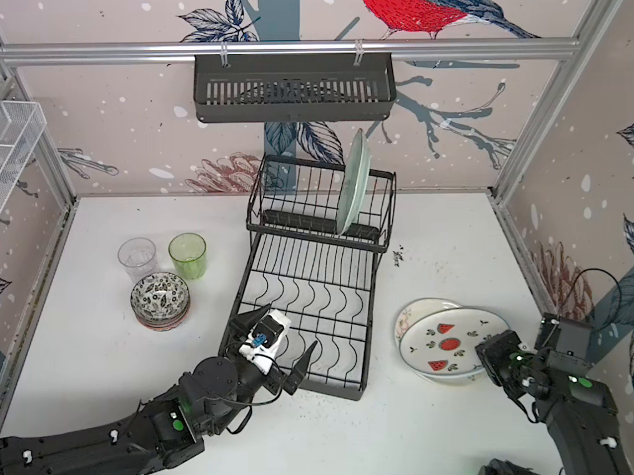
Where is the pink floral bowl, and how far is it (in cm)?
(156, 296), 97.4 cm
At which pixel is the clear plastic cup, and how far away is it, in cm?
(139, 256), 106.7 cm
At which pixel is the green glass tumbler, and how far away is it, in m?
(189, 259), 0.990 m
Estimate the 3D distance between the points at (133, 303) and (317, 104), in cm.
61.2
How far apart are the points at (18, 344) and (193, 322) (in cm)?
40.1
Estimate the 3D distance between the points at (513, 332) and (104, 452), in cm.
64.5
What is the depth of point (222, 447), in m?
0.844
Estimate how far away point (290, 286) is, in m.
1.023
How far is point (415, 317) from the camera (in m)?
0.975
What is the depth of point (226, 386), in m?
0.561
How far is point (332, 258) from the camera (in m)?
1.069
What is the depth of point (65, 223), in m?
1.233
